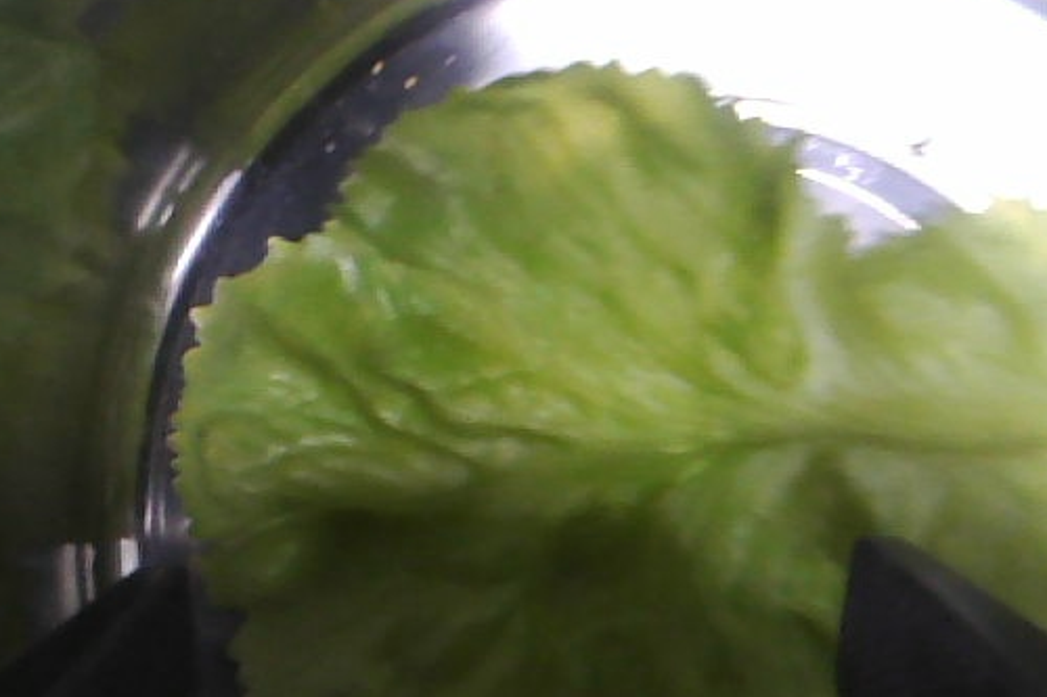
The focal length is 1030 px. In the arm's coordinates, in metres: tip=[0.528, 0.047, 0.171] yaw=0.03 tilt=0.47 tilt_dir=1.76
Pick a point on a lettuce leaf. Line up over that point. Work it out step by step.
Lettuce leaf: pixel (558, 509)
Going straight down, the gripper lands at: (516, 612)
Error right in the picture ≈ 0.005 m
Error up in the picture ≈ 0.013 m
Picture right, in the arm's axes = (cos(yaw), sin(yaw)) = (cos(0.03), sin(0.03)) = (1.000, 0.030)
Picture up, in the arm's axes = (-sin(yaw), cos(yaw)) = (-0.030, 1.000)
Move = error right × picture right + error up × picture up = 0.005 × (1.000, 0.030) + 0.013 × (-0.030, 1.000) = (0.005, 0.013) m
Target = tip + move = (0.528, 0.047) + (0.005, 0.013) = (0.533, 0.060) m
Length of the move = √(0.005² + 0.013²) = 0.014 m
Lined up before the move (within 0.02 m)? 0.014 < 0.02, so yes
